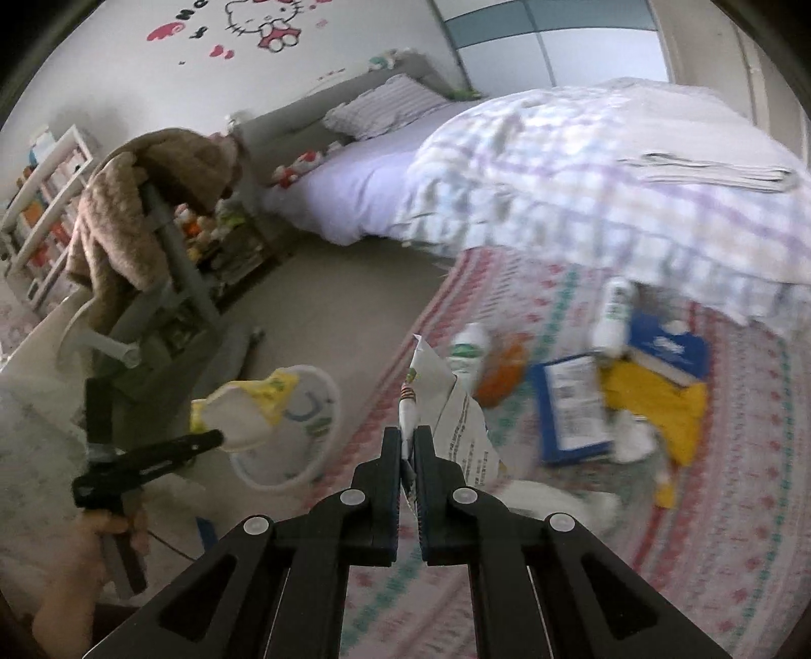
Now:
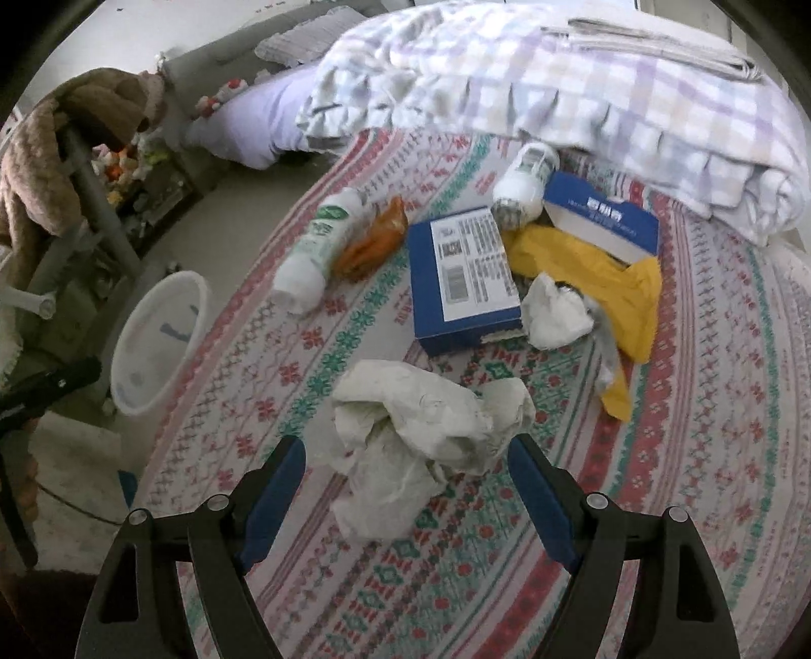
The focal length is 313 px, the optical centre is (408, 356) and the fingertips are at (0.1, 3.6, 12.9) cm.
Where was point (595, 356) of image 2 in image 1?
[655, 464]
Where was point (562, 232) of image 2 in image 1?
[638, 368]
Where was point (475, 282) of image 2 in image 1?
[582, 421]
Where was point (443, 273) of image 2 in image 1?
[560, 412]
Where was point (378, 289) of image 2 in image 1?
[509, 416]
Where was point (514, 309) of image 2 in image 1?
[608, 442]
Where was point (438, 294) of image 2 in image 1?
[556, 427]
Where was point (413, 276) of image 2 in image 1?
[539, 412]
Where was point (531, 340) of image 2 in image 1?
[617, 458]
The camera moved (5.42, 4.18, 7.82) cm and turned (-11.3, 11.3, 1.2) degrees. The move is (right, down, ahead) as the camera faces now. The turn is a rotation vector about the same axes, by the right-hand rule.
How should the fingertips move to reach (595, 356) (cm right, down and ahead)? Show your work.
In image 1: (655, 464)
Lens distortion: too large to triangulate
Depth by eye ≈ 15.3 cm
Right of the camera ≈ 10.5 cm
Down from the camera ≈ 0.0 cm
Offset = (right, down, depth) − fingertips = (10.5, 0.0, 15.3) − (0.1, 3.6, 12.9) = (10.4, -3.6, 2.4) cm
Between the fingers? no
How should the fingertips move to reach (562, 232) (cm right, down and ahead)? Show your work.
In image 1: (638, 368)
Lens distortion: too large to triangulate
Depth by eye ≈ 18.5 cm
Right of the camera ≈ 10.6 cm
Down from the camera ≈ -8.5 cm
Offset = (right, down, depth) − fingertips = (10.6, -8.5, 18.5) − (0.1, 3.6, 12.9) = (10.5, -12.1, 5.6) cm
Between the fingers? no
